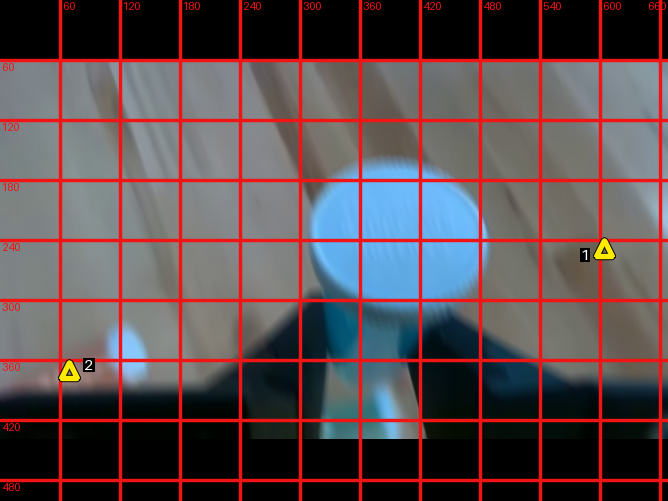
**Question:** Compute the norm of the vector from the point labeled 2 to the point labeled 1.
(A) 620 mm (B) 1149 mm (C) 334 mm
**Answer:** C

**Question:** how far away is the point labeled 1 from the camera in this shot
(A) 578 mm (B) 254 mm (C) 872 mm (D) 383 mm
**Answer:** B

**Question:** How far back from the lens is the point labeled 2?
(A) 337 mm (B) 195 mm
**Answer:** B

